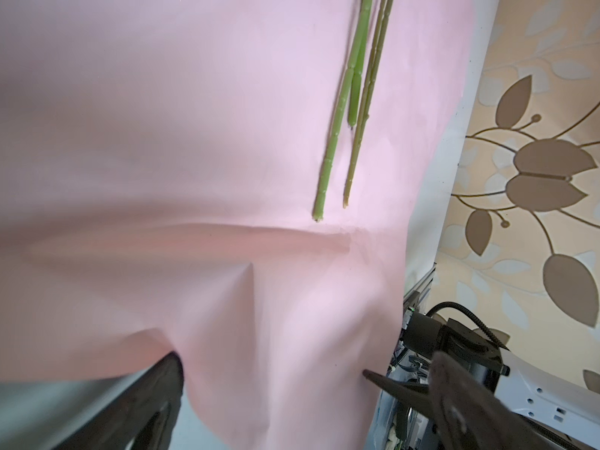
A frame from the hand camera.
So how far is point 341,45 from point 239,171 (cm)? I'd say 9.5cm.
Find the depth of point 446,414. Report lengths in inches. Looks like 3.2in.
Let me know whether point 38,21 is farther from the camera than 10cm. no
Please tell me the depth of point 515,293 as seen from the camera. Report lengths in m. Maybe 0.599m.
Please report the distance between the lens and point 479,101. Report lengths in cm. Approximately 61.7cm.
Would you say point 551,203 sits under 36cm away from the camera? no
